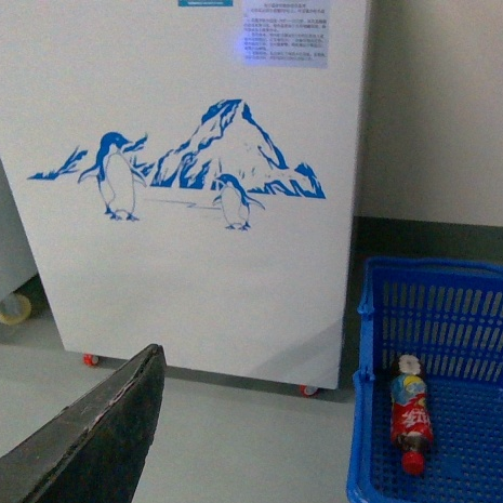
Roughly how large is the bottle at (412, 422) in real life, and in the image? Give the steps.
True span ≈ 20.5 cm
Opposite edges: (412, 355), (412, 474)
Apparent span = 474 − 355 = 119 px
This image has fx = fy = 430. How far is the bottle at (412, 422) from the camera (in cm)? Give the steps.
Distance from the camera = focal length × true span / apparent span = 430 × 20.5 / 119 = 74.1 cm
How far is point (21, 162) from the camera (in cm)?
63.9
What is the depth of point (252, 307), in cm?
72.1
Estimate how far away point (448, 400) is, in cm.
79.6
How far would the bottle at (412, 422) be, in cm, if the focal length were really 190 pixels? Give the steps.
Distance from the camera = focal length × true span / apparent span = 190 × 20.5 / 119 = 32.7 cm
